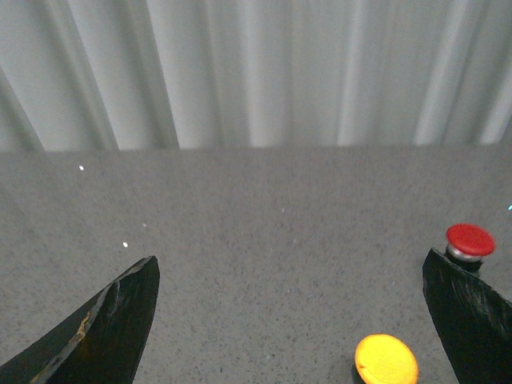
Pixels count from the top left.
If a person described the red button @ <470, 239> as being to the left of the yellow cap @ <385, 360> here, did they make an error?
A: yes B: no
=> A
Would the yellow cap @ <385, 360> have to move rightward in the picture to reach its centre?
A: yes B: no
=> B
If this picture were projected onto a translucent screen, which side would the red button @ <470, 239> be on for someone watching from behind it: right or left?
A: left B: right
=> A
